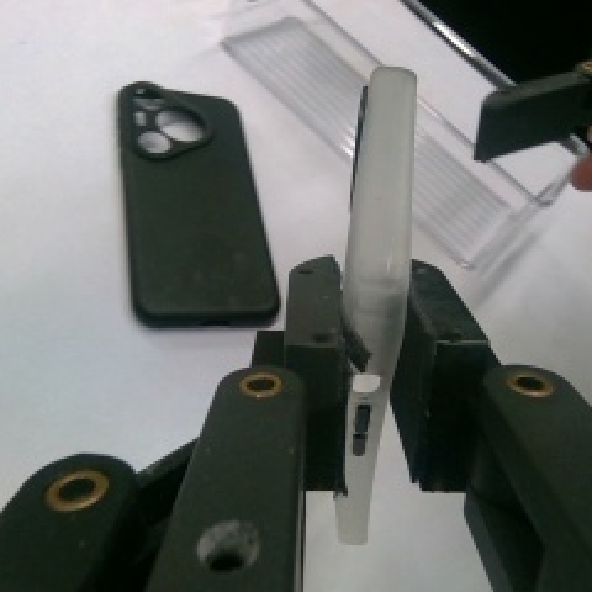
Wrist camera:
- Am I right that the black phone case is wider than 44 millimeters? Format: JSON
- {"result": true}
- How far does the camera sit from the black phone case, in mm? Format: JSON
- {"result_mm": 282}
